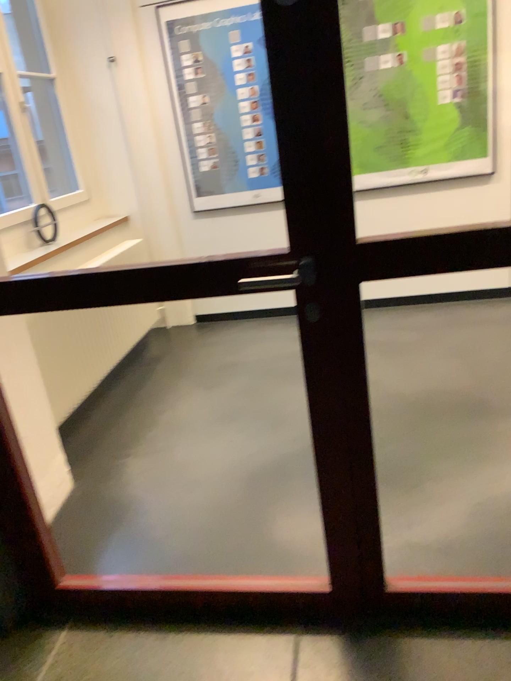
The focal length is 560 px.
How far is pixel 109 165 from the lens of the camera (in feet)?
12.9

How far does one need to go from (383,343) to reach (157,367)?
1435 mm

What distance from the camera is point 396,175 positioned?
3.69 metres

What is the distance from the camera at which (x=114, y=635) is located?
1.70 meters

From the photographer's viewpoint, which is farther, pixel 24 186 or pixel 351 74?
pixel 24 186

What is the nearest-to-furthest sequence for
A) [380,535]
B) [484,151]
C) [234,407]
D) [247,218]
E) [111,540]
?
[380,535]
[111,540]
[234,407]
[484,151]
[247,218]

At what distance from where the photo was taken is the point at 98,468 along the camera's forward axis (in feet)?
8.55

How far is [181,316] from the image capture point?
4410 mm

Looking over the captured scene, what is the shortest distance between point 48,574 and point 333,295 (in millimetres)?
1264

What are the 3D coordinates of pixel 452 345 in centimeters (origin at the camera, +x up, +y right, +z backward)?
(-8, 118, -335)

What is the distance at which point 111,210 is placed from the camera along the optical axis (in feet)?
13.3

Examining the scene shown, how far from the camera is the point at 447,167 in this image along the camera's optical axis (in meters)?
3.63

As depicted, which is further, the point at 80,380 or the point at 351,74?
the point at 351,74

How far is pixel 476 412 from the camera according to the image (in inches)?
103

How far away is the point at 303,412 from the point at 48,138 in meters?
2.69

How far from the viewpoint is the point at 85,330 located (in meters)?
3.15

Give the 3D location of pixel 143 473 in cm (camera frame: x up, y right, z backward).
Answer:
(-62, -49, -251)

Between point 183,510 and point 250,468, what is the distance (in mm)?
359

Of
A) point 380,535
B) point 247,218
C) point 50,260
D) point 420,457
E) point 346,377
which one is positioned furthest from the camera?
point 247,218

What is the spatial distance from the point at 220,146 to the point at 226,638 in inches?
120

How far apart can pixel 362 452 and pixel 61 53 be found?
3.50 metres

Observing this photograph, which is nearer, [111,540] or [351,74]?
[111,540]

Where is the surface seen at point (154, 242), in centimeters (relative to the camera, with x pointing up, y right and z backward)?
(66, -73, -412)
